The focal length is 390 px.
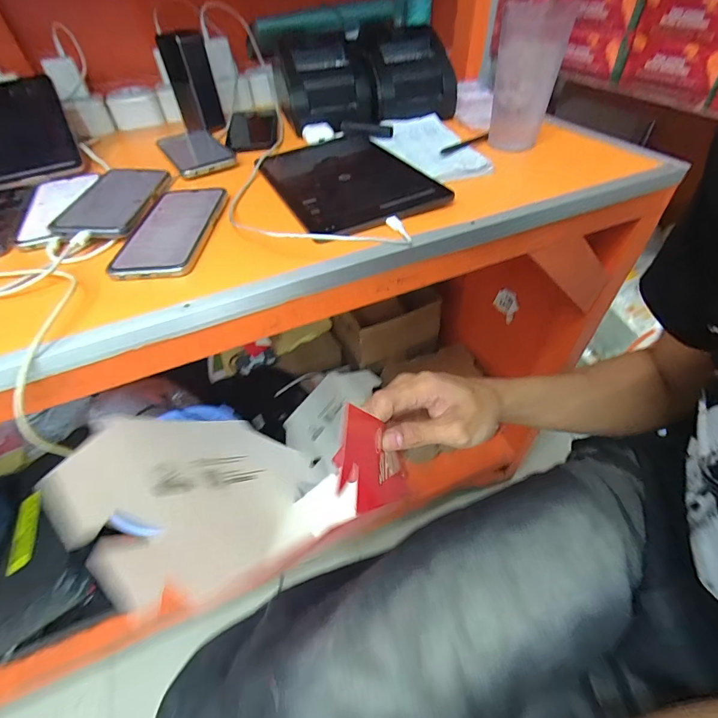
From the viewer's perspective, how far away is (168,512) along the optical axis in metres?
0.289

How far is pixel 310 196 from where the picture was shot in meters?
0.441

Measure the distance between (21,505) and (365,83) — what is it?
1.031m

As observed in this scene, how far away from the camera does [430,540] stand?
11.89 inches

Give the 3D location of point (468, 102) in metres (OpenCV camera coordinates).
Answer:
(0.180, -0.422, 0.635)

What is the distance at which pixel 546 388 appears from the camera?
351 mm

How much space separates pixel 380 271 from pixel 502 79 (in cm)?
35.0

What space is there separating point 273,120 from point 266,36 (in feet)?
0.447

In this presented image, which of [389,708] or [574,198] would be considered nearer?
[389,708]

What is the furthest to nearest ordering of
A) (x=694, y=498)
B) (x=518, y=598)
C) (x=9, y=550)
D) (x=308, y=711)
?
(x=9, y=550) > (x=694, y=498) > (x=518, y=598) > (x=308, y=711)

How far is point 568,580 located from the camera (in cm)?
28.3

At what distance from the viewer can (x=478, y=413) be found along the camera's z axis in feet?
1.007

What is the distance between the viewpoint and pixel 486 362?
1.066m

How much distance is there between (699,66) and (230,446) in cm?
100.0

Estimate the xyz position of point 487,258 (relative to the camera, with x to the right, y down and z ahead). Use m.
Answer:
(0.140, -0.110, 0.420)

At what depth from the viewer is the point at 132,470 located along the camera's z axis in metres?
0.299

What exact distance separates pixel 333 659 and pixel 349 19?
0.930 metres

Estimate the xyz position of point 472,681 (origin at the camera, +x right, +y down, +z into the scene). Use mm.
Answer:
(67, 192, 230)

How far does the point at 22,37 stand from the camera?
0.633m

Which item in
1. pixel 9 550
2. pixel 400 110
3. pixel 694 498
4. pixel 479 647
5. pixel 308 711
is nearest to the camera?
pixel 308 711

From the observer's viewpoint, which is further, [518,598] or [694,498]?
[694,498]

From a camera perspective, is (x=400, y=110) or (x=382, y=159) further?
(x=400, y=110)

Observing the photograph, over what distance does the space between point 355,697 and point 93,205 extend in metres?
0.529
